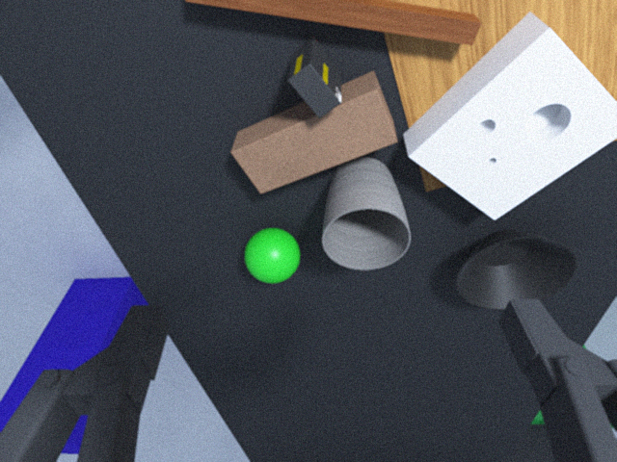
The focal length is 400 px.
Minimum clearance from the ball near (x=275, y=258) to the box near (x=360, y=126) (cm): 5.6
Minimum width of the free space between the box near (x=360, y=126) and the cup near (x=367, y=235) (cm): 1.6
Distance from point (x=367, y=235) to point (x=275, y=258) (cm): 9.1
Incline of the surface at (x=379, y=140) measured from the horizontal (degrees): 0
